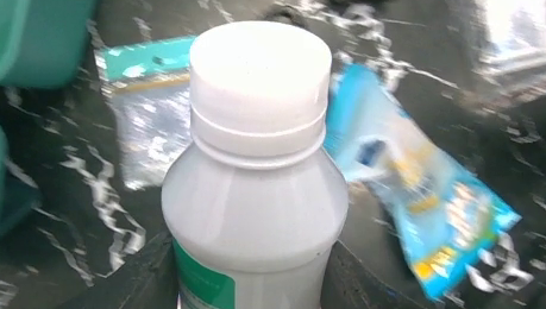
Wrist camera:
From the lens, the white bottle near column 256, row 194 is about 10.3 cm away.
The distance from the camera to pixel column 151, row 206 comes out to 36.8 cm.
Of pixel column 193, row 238 and pixel column 5, row 113, the more distant from the viewpoint is pixel column 5, row 113.
The distance from the camera to pixel column 393, row 214 is 37.5 cm.
Looking at pixel column 243, row 108 and pixel column 528, row 256, the one further back is pixel column 528, row 256.
